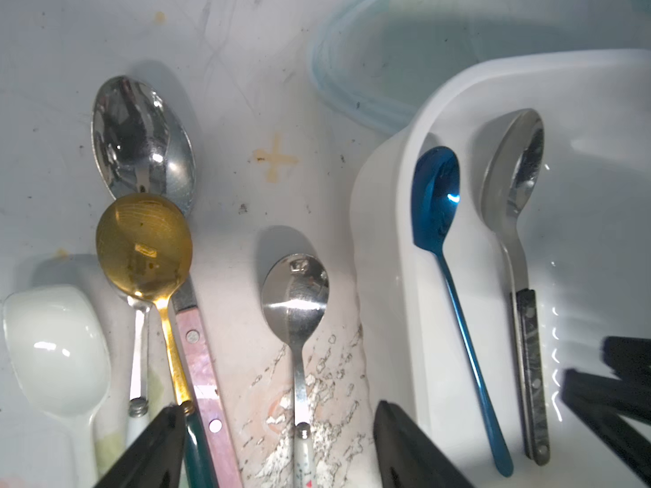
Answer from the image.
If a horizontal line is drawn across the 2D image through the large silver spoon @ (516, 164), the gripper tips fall below it.
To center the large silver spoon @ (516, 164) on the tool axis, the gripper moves 0.122 m right and 0.048 m up.
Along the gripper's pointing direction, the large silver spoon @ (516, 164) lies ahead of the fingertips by 0.092 m.
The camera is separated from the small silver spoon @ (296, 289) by 0.143 m.
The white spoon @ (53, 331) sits 0.105 m from the gripper's fingertips.
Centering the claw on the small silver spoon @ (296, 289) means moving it 0.007 m right and 0.001 m up.
